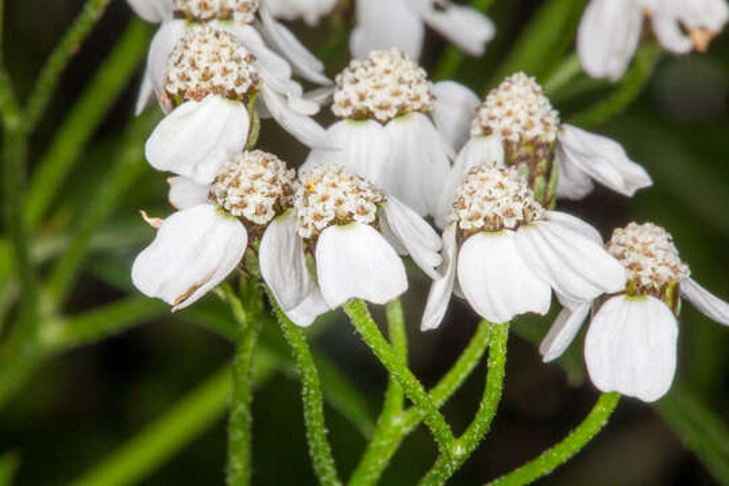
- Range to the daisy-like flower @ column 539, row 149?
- about 7.8 centimeters
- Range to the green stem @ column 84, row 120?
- about 9.8 centimeters
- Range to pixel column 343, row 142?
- about 7.8 centimeters
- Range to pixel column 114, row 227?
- about 10.0 centimeters
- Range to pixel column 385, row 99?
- about 7.8 centimeters
